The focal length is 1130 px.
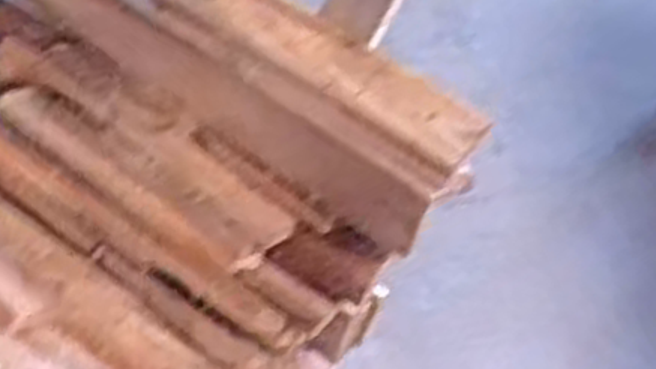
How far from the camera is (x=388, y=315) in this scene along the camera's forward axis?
7.954ft

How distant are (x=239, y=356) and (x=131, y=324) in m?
0.096

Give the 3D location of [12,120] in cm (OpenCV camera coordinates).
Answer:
(-31.5, -6.4, 111.6)

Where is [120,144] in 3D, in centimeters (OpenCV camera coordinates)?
(-20.0, -3.8, 108.1)

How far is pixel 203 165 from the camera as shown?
106.2 cm

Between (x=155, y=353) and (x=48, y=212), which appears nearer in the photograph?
(x=155, y=353)

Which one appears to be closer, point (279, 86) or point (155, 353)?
point (155, 353)

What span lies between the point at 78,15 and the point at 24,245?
0.866ft

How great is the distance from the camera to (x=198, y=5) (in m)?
1.090

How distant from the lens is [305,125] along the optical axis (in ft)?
3.438

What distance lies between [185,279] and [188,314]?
0.099 feet

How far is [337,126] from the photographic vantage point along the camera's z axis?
103.6cm

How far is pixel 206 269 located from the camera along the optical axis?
0.997 meters

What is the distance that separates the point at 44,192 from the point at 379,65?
334mm

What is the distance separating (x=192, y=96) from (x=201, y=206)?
0.115 meters

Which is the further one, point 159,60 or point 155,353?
point 159,60

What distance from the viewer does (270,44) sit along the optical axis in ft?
3.499

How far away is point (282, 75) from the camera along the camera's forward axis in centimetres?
106.2

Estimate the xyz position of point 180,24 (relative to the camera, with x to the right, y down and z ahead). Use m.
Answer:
(-0.144, -0.156, 1.098)

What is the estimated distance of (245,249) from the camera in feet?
3.345

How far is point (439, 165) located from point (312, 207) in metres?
0.121
